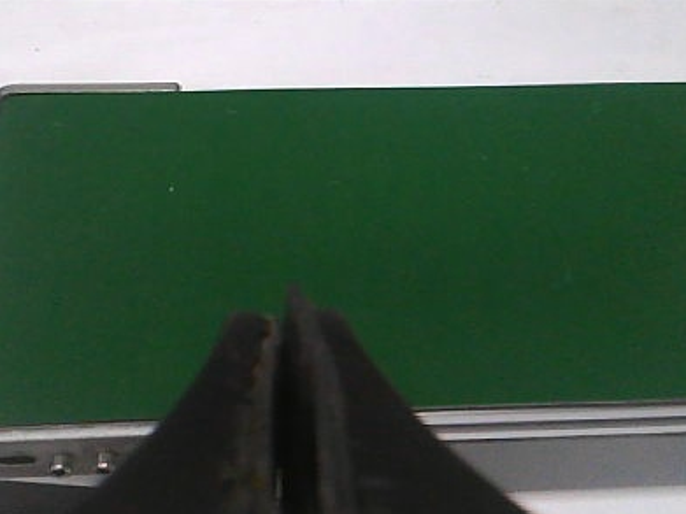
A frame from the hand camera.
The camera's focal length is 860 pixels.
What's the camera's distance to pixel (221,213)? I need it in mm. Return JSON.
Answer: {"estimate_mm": 327}
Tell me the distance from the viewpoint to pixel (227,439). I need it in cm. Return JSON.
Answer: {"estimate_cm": 8.0}
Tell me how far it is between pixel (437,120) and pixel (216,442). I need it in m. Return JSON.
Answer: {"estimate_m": 0.301}
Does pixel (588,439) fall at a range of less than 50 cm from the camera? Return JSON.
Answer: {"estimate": true}
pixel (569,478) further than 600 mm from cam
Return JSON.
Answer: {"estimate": false}
